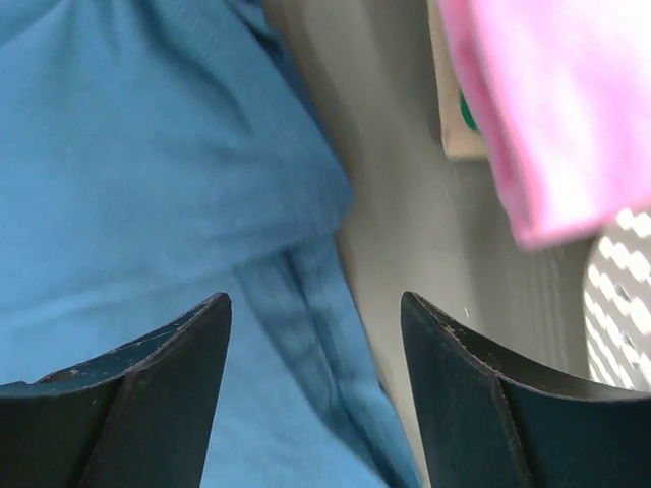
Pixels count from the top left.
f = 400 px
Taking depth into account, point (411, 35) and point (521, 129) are 8 centimetres apart.
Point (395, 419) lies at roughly 19 centimetres from the camera.
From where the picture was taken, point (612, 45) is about 7 centimetres away.
